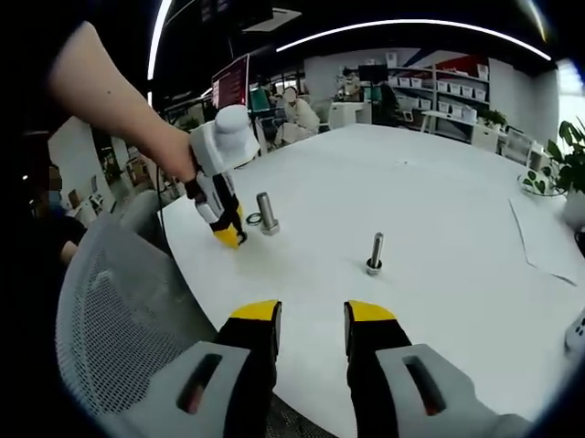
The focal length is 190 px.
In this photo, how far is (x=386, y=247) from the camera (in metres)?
0.26

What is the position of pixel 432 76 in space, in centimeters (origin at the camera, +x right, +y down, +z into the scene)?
(322.5, -357.9, 304.2)

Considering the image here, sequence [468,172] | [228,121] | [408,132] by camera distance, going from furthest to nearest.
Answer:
[408,132], [468,172], [228,121]

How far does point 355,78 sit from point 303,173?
471.9cm

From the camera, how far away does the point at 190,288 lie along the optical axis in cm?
23.2

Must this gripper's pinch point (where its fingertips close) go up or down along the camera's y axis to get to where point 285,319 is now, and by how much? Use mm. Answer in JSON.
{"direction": "down", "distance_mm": 56}

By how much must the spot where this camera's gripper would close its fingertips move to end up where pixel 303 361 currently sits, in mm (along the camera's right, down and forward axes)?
(-13, 83, 20)

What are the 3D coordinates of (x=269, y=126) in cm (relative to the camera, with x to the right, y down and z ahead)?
(-59.4, -151.8, 291.8)

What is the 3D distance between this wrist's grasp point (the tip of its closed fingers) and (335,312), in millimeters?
81

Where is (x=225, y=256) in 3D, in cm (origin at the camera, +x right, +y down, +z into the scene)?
(-12.6, 6.2, 28.3)

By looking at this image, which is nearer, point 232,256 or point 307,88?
point 232,256

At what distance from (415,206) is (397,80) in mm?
5498

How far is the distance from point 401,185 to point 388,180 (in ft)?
0.12

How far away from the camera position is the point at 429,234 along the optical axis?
10.25 inches

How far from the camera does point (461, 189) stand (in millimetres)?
352

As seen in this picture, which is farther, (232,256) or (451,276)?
(232,256)

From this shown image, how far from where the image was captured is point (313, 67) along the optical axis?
4.60 meters

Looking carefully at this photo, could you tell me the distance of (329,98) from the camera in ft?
15.90

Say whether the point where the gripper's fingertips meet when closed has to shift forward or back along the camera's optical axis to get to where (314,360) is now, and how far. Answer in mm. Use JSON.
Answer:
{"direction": "forward", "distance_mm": 19}

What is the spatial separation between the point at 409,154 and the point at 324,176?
0.34 meters

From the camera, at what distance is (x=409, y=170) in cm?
45.6

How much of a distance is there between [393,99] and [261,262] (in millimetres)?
5242

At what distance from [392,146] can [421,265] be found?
0.57 m

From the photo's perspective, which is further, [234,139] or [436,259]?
[436,259]

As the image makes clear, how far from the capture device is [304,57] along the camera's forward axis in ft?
14.78

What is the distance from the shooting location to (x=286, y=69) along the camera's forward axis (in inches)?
187.74

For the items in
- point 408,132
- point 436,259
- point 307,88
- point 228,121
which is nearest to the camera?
point 228,121
